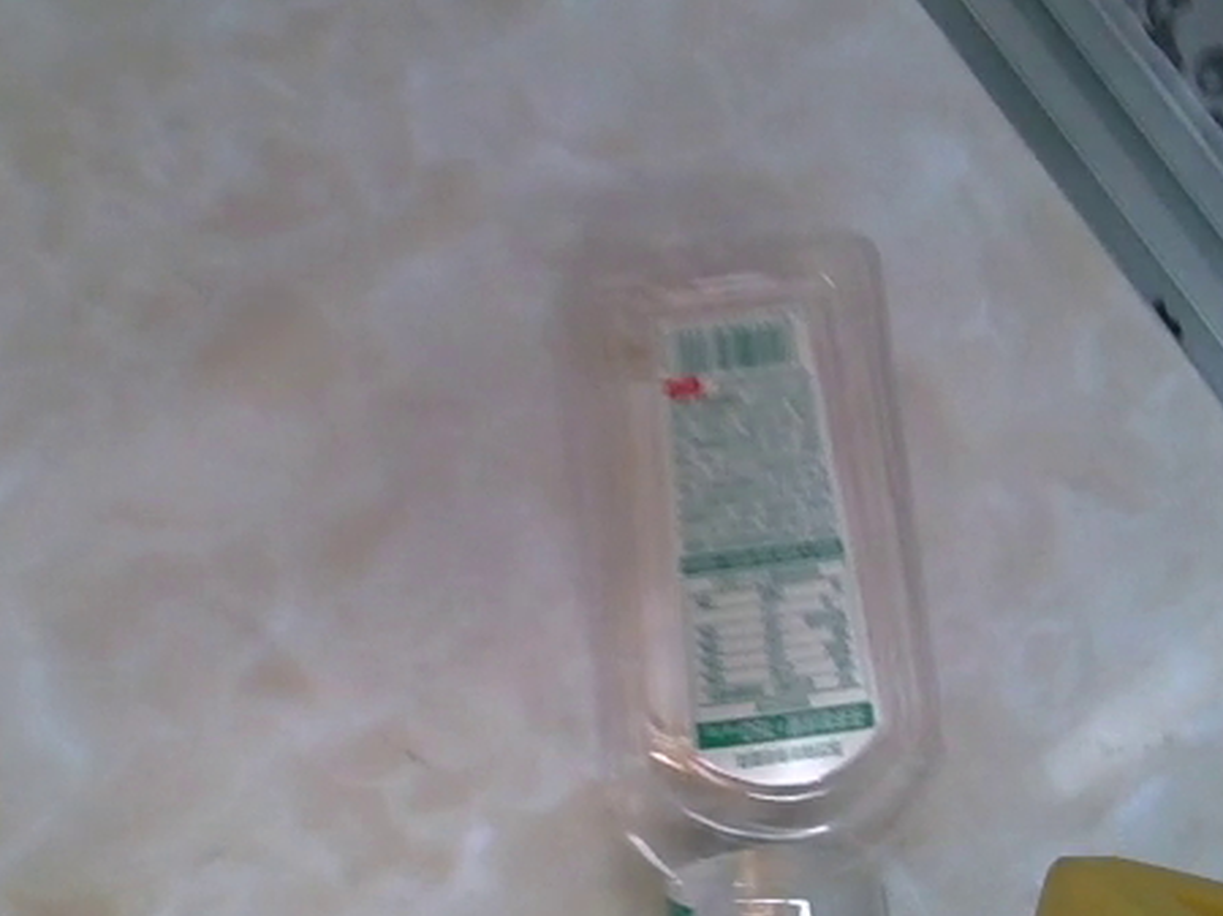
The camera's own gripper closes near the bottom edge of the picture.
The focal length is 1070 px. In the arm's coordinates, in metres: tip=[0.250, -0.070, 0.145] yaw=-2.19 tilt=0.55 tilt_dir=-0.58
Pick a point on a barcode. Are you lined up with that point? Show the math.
Barcode: at (748, 346)
Where the gripper would land: (519, 736)
Error right in the image ≈ 0.038 m
Error up in the image ≈ 0.070 m
Image right, in the arm's axes = (cos(yaw), sin(yaw)) = (cos(-2.19), sin(-2.19)) = (-0.580, -0.814)
Image up, in the arm's axes = (-sin(yaw), cos(yaw)) = (0.814, -0.580)
Move = error right × image right + error up × image up = 0.038 × (-0.580, -0.814) + 0.070 × (0.814, -0.580) = (0.035, -0.072) m
Goal = tip + move = (0.250, -0.070) + (0.035, -0.072) = (0.285, -0.142) m
Distance to move = √(0.035² + (-0.072)²) = 0.080 m
Lined up (within 0.02 m)? 0.080 ≥ 0.02, so no
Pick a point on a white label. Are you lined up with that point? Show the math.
White label: at (778, 661)
Where the gripper would land: (519, 736)
Error right in the image ≈ 0.042 m
Error up in the image ≈ 0.019 m
Image right, in the arm's axes = (cos(yaw), sin(yaw)) = (cos(-2.19), sin(-2.19)) = (-0.580, -0.814)
Image up, in the arm's axes = (-sin(yaw), cos(yaw)) = (0.814, -0.580)
Move = error right × image right + error up × image up = 0.042 × (-0.580, -0.814) + 0.019 × (0.814, -0.580) = (-0.009, -0.045) m
Goal = tip + move = (0.250, -0.070) + (-0.009, -0.045) = (0.241, -0.115) m
Distance to move = √((-0.009)² + (-0.045)²) = 0.046 m
Lined up (within 0.02 m)? 0.046 ≥ 0.02, so no
